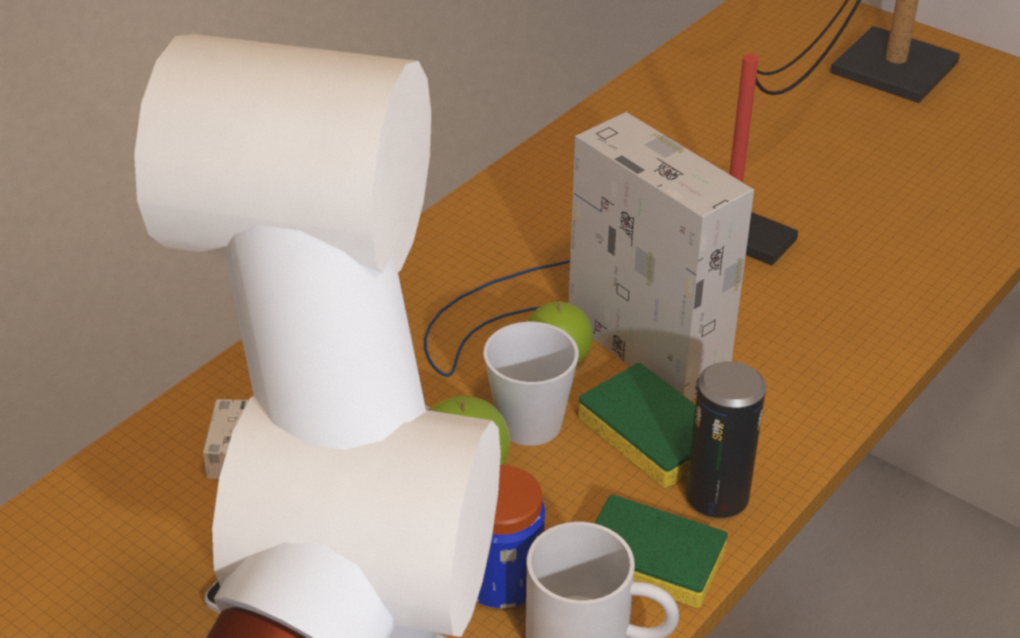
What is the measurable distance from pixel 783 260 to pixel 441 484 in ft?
3.051

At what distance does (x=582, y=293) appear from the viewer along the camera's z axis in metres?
1.435

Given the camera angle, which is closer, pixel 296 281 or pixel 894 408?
pixel 296 281

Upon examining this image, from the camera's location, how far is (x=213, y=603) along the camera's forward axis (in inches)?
47.25

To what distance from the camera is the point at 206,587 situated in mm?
1223

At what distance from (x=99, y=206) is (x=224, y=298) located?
0.374 meters

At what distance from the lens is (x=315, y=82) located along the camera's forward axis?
0.683 m

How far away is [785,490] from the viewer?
1.307 m

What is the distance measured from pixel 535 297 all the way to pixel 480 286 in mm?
55

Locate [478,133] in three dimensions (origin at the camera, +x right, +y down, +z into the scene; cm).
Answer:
(-6.1, -36.1, 301.6)

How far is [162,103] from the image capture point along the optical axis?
2.248 ft

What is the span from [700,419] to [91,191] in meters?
1.906

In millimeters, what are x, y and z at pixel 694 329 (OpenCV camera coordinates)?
(159, 9, 1332)

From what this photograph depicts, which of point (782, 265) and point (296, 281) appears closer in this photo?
point (296, 281)

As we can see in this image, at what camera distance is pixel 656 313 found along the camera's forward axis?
53.43 inches

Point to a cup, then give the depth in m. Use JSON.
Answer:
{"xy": [531, 362], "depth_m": 1.363}

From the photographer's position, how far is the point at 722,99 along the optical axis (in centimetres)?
177.9

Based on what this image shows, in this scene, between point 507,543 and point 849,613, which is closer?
point 507,543
